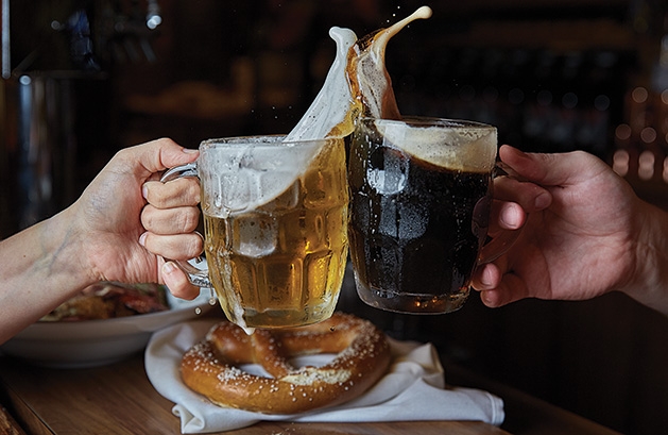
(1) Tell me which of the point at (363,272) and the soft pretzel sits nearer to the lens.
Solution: point at (363,272)
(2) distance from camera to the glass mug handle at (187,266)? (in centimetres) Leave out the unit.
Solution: 87.4
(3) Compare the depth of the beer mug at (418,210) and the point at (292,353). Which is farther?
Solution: point at (292,353)
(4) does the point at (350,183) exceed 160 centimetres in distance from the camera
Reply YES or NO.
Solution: NO
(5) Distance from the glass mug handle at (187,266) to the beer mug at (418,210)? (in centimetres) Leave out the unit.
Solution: 18.0
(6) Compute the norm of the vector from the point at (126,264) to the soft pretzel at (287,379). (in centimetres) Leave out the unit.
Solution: 15.0
